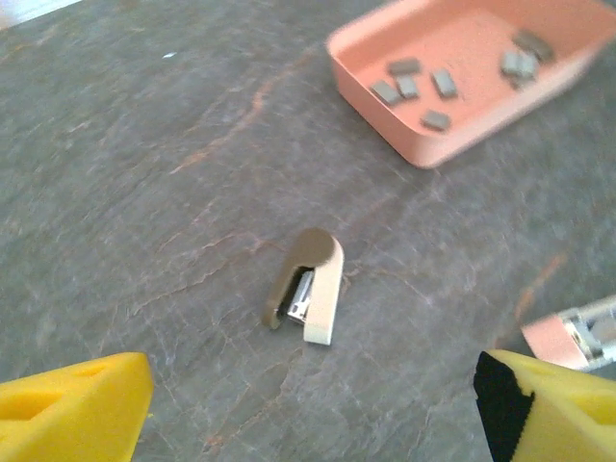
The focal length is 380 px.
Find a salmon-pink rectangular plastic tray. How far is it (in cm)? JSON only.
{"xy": [458, 36], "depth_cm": 33.7}
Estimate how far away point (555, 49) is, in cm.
31.1
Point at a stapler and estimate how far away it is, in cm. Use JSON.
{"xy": [304, 291], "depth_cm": 22.5}
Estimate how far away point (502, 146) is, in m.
0.279
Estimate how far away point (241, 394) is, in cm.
22.2
